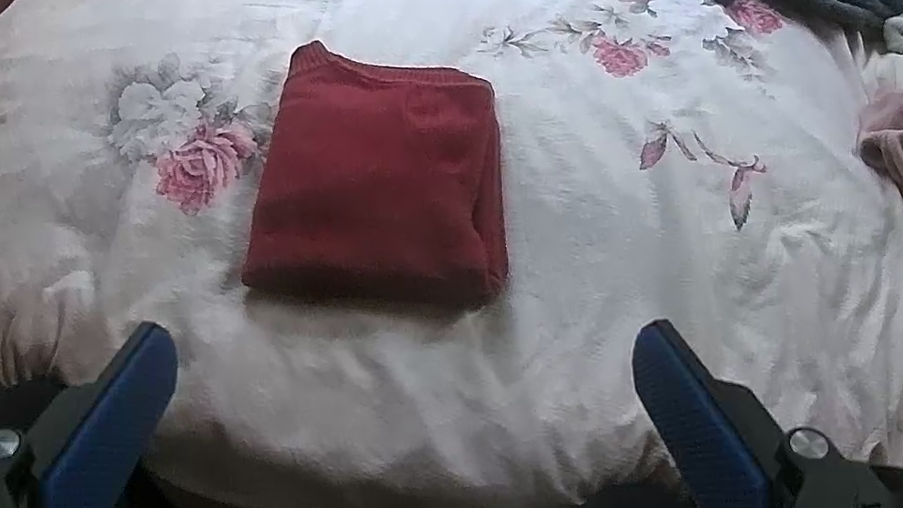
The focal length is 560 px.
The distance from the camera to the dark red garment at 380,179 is 53 centimetres.
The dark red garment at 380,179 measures 24 centimetres across.
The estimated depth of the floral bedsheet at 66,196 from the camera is 55 centimetres.
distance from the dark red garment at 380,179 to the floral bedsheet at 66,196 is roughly 36 centimetres
